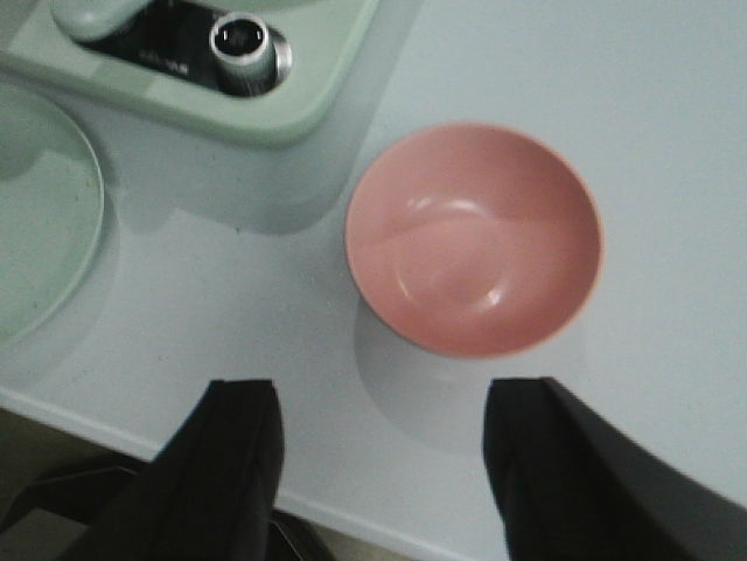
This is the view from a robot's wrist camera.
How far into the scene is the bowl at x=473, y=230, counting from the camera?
About 13.7 in.
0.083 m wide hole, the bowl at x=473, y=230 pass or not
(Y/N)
N.
